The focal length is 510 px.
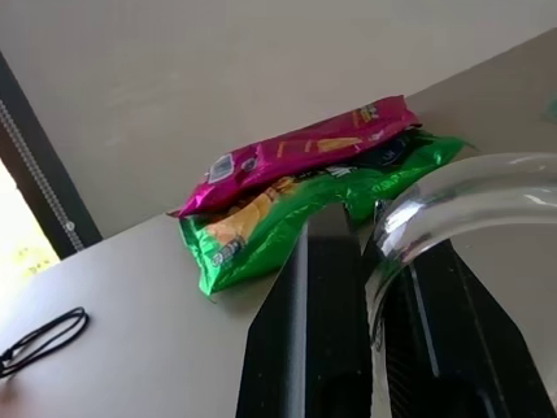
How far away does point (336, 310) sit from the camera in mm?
64

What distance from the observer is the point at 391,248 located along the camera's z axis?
76mm

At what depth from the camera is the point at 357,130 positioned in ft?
1.31

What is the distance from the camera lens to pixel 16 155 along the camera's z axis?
0.57m

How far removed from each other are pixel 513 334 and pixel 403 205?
24mm

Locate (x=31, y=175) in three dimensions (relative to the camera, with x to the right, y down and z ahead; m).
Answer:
(-0.272, -0.037, 0.580)

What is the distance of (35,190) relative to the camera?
588 mm

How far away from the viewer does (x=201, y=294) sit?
0.32 meters

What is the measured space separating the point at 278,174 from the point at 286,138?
0.05m

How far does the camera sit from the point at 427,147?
1.112 feet

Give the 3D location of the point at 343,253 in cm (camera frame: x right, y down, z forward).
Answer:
(0.9, 0.6, 7.2)

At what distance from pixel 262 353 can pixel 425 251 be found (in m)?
0.03

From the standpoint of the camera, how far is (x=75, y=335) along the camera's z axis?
0.33 m

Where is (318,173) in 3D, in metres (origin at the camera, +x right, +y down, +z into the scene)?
(0.029, -0.025, 0.356)

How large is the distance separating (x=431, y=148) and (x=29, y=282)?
1.072 ft

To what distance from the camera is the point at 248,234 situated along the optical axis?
1.046 feet
